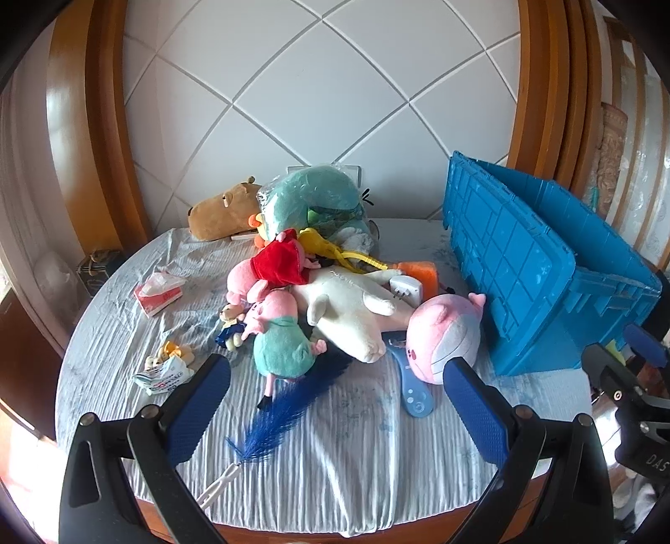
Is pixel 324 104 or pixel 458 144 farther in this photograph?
pixel 458 144

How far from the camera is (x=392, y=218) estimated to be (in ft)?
3.010

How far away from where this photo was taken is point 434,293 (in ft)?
1.711

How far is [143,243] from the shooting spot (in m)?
0.835

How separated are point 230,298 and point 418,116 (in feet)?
2.704

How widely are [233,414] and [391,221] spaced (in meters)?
0.792

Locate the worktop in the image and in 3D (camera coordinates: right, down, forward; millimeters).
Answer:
(356, 481), at (32, 291, 295)

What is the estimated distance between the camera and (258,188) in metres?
0.736

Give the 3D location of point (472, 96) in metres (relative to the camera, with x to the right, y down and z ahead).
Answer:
(0.500, -0.681, 0.651)

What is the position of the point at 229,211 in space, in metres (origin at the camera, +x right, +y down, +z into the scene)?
(-0.313, -0.215, 0.703)

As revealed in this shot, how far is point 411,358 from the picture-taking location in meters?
0.392

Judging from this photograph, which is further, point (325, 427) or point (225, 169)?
point (225, 169)

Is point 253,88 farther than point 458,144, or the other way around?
point 458,144

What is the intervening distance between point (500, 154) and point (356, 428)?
3.551ft

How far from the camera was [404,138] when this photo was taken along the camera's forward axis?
2.560 feet

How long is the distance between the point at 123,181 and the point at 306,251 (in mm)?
798

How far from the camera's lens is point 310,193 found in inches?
21.58

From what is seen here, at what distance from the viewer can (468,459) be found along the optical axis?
0.305m
